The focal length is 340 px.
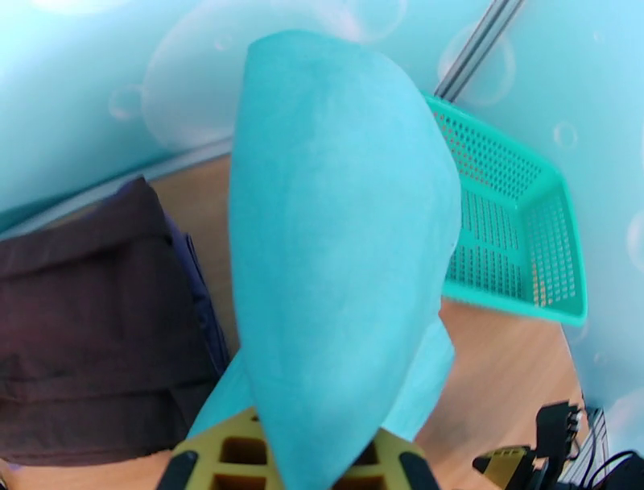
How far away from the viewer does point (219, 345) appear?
31.3cm

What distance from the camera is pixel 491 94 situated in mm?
488

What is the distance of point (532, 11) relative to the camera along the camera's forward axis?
1.068 ft

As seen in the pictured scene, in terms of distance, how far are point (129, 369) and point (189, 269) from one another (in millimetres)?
114

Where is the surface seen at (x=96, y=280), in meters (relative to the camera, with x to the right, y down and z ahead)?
(-0.175, 0.028, 0.245)

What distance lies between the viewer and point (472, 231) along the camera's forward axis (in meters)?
0.440

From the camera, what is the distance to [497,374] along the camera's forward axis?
14.56 inches

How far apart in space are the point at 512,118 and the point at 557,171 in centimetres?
12.5

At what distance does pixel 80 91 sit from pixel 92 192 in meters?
0.142

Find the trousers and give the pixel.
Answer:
[339,242]

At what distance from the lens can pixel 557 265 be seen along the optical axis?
389 mm

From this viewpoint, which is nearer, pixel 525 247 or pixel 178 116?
pixel 178 116

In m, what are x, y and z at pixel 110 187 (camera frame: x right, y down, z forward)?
(-0.240, -0.074, 0.368)

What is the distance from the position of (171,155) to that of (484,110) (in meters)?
0.537

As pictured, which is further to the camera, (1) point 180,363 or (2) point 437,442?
(2) point 437,442

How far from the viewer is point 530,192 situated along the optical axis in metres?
0.456

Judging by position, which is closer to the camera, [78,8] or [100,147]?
[78,8]

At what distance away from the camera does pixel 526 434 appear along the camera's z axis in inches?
13.40
